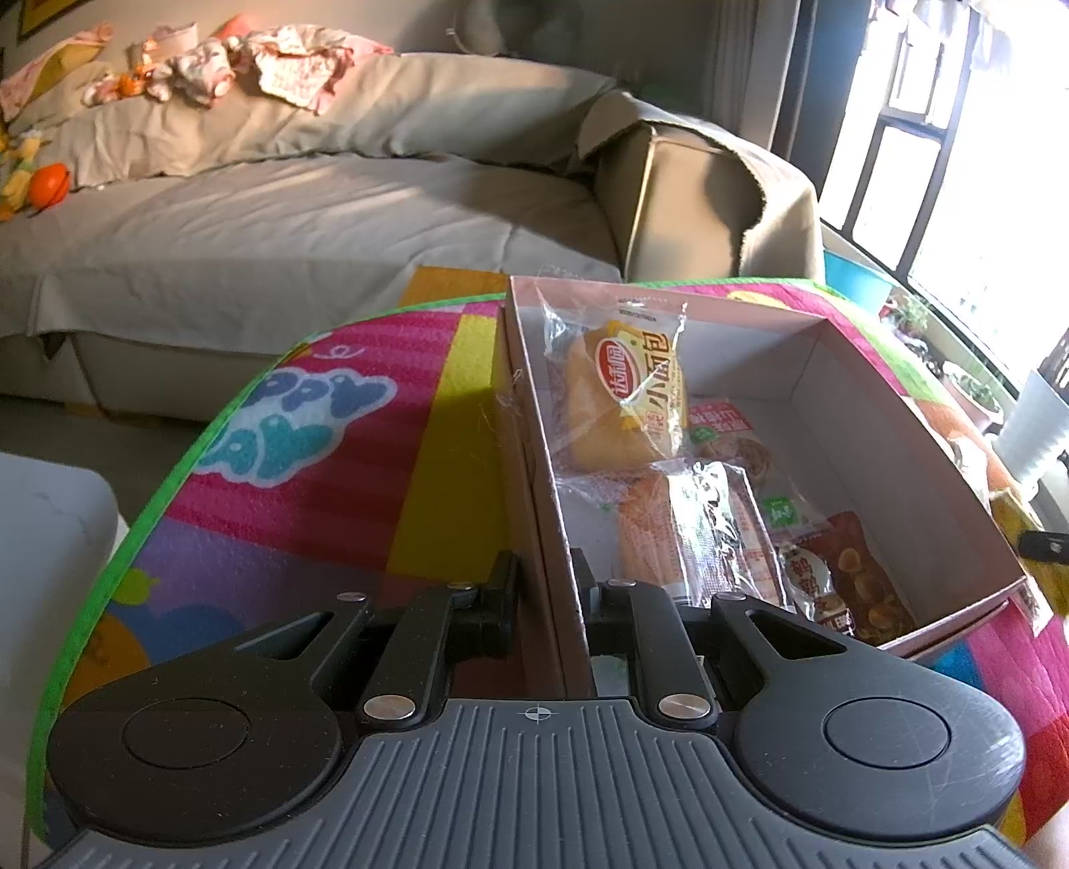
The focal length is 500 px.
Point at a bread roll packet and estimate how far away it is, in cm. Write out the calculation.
Pixel: (618, 394)
Endpoints: (550, 388), (682, 383)
Size in pixels = sqrt((682 - 550)^2 + (388 - 383)^2) = 132 px
Actual size ≈ 5.6 cm
Distance = focal length * actual size / size in pixels = 500 * 5.6 / 132 = 21.2 cm
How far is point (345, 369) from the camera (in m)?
0.252
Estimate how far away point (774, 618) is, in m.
0.080
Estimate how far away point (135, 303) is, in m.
0.621
